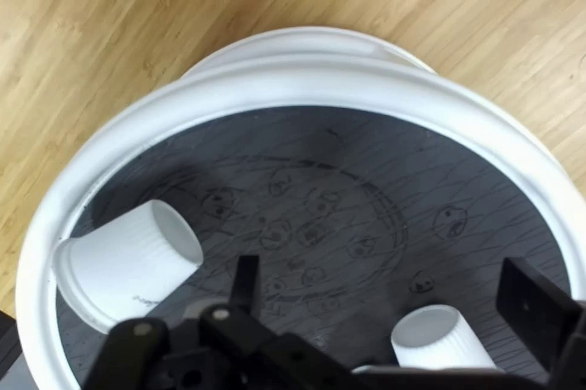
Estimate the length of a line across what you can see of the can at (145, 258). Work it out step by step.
Actual size ≈ 5.9 cm
Endpoints: (64, 297), (195, 235)
Apparent size = √((195 - 64)² + (297 - 235)²) = 145 px
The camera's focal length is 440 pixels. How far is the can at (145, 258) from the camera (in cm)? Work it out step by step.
Distance from the camera = focal length · actual size / apparent size = 440 · 5.9 / 145 = 17.9 cm
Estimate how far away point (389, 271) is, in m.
0.22
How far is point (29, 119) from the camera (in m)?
0.36
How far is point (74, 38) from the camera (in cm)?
33.3
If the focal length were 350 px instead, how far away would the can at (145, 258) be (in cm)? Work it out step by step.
Distance from the camera = focal length · actual size / apparent size = 350 · 5.9 / 145 = 14.2 cm
